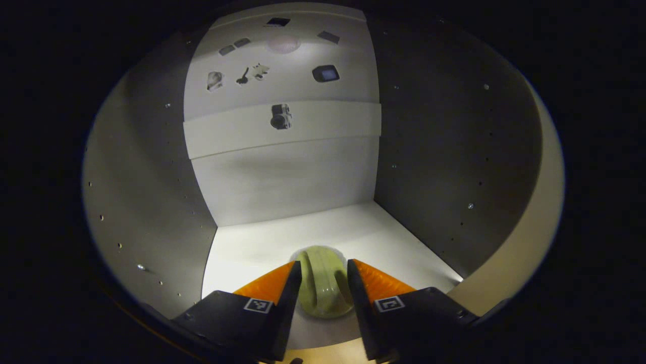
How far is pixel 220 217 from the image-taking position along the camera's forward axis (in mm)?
306

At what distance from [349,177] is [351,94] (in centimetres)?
19.4

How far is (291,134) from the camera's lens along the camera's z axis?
262 mm

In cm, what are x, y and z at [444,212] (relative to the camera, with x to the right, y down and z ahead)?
(19.2, 5.1, 19.4)

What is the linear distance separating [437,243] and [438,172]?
0.141 meters

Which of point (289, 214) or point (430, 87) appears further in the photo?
point (289, 214)

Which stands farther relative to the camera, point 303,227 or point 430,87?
point 303,227

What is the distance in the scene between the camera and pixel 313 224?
0.330 meters

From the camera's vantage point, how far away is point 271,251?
10.03 inches

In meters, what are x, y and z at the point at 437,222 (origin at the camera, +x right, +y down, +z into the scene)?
(0.193, 0.074, 0.212)

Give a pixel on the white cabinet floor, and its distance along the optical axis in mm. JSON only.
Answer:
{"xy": [282, 242], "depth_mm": 278}

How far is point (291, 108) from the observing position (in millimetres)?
237

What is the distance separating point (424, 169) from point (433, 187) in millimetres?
37

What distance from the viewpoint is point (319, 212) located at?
37.1 cm

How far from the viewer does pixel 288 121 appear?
247 millimetres

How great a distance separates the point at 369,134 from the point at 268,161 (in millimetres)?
203

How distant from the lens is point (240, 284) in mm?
180
